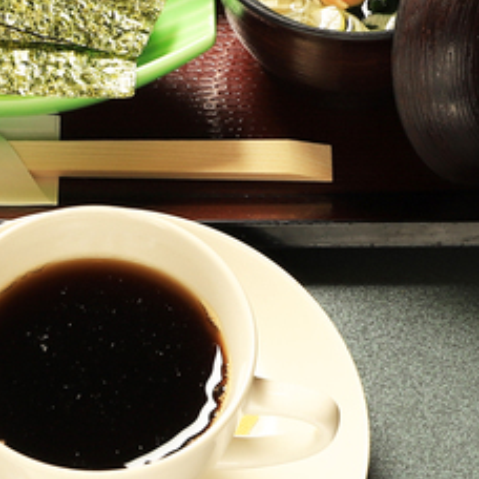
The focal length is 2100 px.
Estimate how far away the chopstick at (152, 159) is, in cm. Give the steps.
Endpoints: (22, 161), (331, 161)
True span ≈ 10.0 cm
Apparent span = 331 - 22 = 309 px
Distance = focal length * true span / apparent span = 2100 * 10.0 / 309 = 68.0 cm
